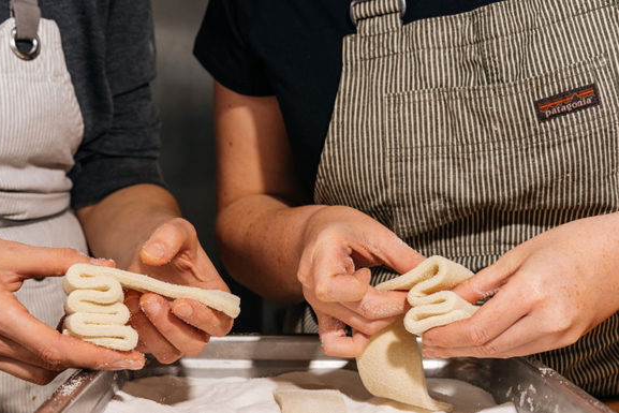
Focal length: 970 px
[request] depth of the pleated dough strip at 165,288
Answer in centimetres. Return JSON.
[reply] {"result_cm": 63.0}
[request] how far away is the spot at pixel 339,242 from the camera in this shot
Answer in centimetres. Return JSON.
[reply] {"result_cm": 64.0}
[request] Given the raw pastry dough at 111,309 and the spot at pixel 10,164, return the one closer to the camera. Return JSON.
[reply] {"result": "raw pastry dough at 111,309"}
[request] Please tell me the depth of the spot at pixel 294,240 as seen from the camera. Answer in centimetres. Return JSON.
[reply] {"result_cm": 72.8}
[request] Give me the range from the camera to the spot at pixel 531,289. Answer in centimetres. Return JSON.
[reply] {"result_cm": 57.6}
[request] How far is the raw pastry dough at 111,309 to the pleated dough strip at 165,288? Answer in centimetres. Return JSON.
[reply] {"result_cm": 4.0}
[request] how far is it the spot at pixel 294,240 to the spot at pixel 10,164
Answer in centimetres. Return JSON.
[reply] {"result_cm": 22.3}
